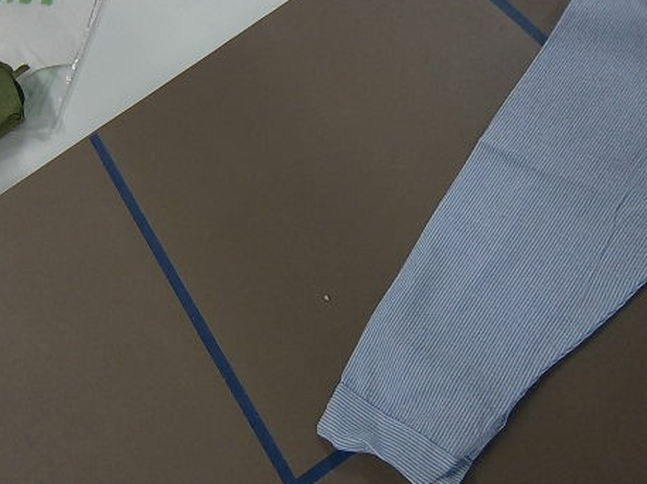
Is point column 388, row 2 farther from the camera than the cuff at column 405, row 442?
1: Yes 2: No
1

